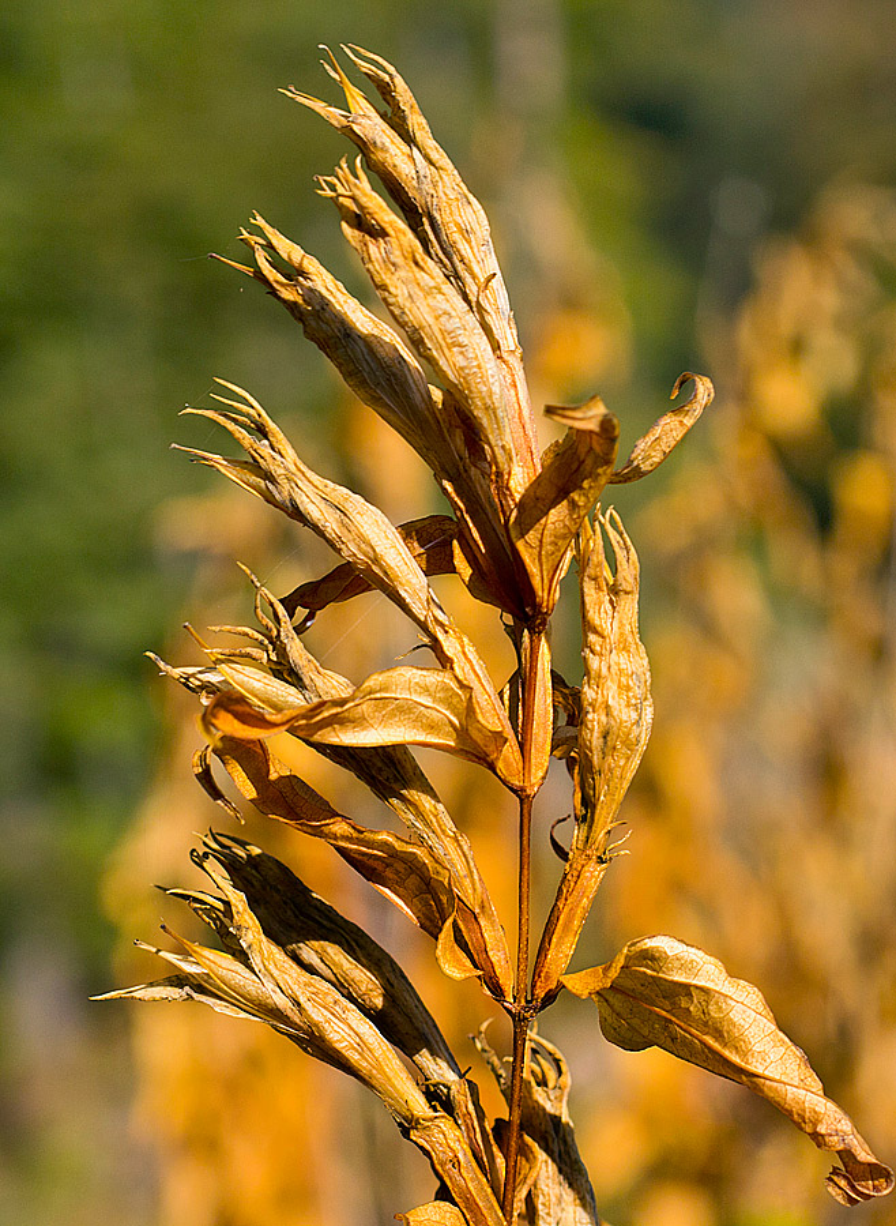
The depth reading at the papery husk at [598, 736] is 16 cm.
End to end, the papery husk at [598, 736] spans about 5 cm.
